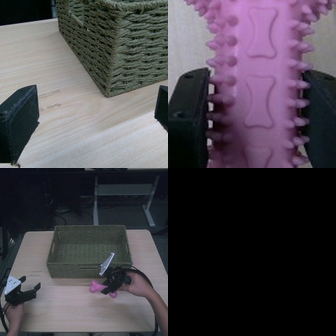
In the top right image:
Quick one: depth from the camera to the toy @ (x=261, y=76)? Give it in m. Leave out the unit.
0.077
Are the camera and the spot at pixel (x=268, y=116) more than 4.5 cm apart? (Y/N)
Y
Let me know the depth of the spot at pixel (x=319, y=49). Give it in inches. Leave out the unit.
6.9
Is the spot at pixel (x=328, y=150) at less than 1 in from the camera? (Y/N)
N
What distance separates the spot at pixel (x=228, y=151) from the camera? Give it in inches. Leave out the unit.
3.0
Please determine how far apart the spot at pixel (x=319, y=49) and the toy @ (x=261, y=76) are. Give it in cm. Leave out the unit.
10.7
